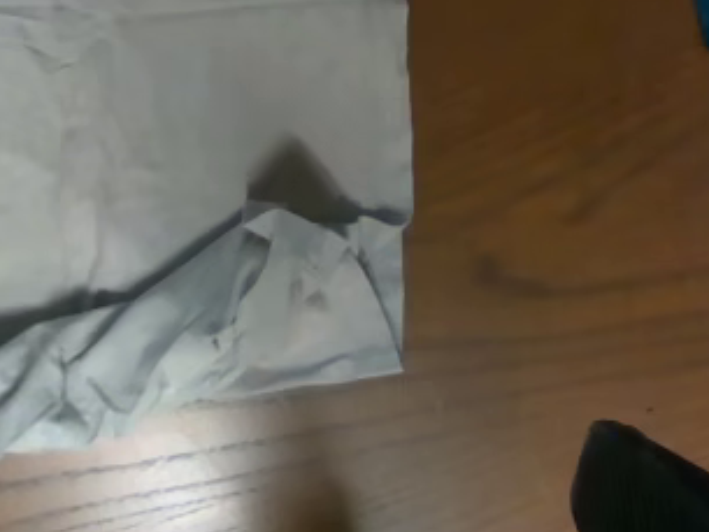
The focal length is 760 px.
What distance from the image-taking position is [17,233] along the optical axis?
365 mm

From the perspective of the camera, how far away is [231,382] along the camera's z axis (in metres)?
0.395

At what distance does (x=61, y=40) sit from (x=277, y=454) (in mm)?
247

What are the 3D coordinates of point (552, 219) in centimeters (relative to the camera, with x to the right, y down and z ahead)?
(9.9, -2.5, 41.6)

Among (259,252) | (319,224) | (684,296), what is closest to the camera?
(259,252)

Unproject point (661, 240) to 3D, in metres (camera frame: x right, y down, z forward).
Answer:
(0.155, -0.015, 0.429)

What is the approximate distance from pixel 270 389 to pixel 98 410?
0.091m

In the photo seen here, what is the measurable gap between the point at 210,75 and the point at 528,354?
224 millimetres

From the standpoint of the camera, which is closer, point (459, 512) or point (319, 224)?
point (319, 224)

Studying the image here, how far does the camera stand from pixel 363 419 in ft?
1.392

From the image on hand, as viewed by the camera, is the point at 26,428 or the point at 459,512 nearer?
the point at 26,428

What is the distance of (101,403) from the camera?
368 mm

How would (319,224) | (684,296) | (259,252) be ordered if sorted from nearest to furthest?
(259,252), (319,224), (684,296)

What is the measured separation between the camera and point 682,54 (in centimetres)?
40.8

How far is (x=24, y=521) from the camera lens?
402 millimetres

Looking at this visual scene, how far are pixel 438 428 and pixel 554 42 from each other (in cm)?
21.0

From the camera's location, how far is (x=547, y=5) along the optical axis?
0.390 metres

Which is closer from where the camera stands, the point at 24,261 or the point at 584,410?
the point at 24,261

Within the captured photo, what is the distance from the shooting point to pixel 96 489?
0.406m

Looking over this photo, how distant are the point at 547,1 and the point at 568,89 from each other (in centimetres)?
4.5

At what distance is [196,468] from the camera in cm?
41.3

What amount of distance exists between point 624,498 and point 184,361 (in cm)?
29.3

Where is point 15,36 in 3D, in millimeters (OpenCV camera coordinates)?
(-167, -114, 342)
